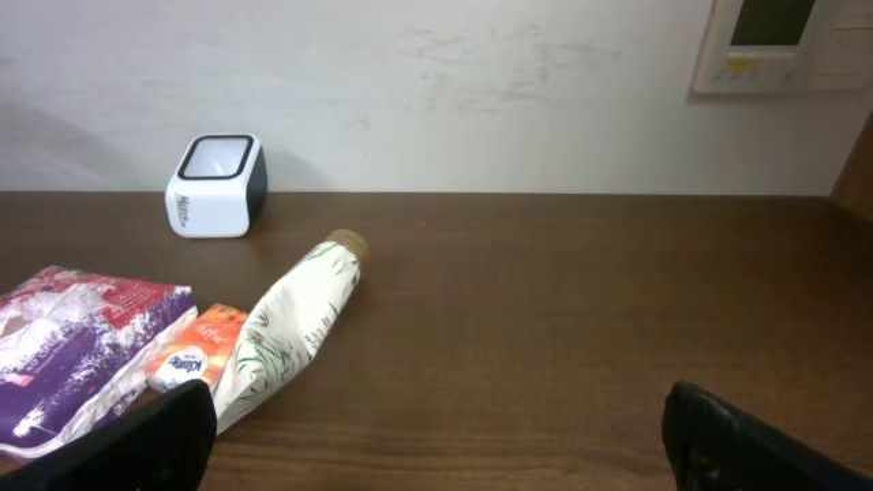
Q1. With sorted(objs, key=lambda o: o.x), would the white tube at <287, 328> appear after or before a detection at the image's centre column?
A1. before

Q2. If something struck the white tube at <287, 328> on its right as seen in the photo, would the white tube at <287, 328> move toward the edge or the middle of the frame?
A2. the edge

